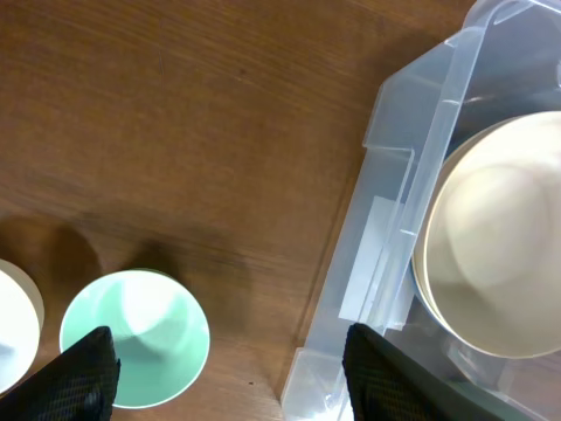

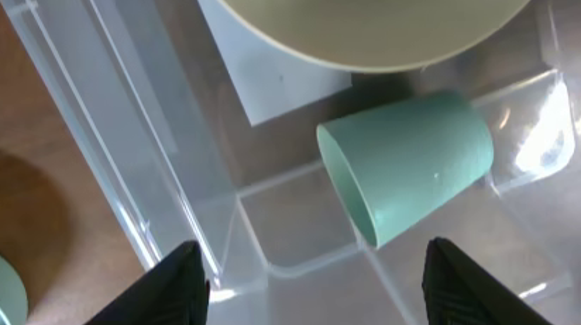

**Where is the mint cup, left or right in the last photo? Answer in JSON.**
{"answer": "right"}

